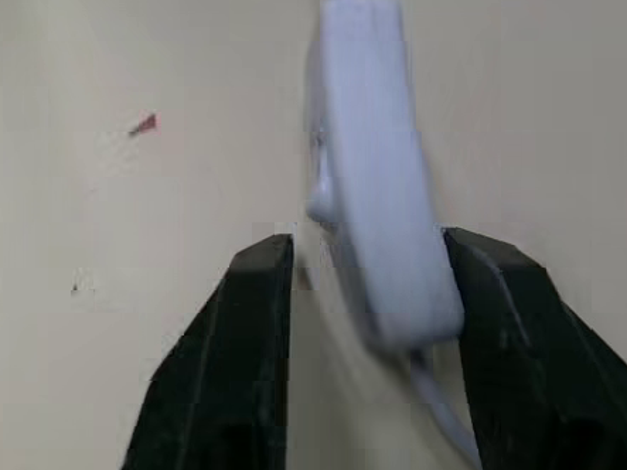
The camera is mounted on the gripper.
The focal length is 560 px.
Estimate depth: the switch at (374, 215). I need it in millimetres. 81 mm.
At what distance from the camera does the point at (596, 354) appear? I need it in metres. 0.066 m.
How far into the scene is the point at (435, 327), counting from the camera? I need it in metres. 0.081 m.
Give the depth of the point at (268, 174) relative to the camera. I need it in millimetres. 115 mm.
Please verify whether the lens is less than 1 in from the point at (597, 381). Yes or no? No.
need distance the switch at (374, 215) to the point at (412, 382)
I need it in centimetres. 3.5 cm.
